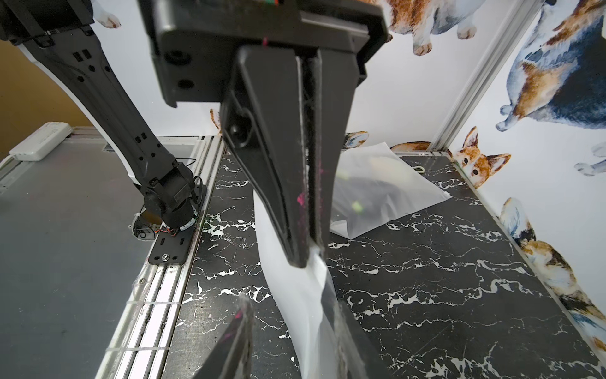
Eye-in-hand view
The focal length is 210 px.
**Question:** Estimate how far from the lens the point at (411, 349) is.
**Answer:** 0.346m

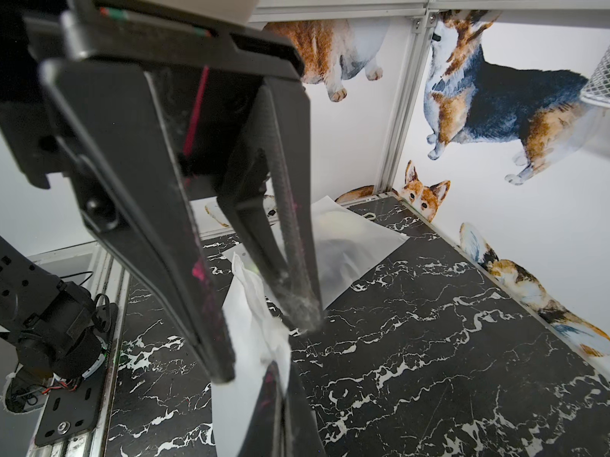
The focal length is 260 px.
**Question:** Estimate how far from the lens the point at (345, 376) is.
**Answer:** 0.392m

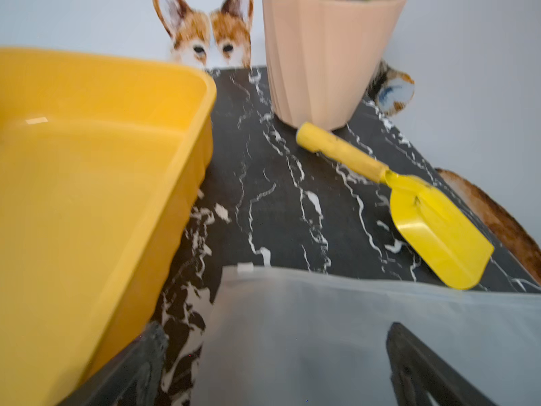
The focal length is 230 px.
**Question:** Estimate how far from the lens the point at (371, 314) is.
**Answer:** 0.147m

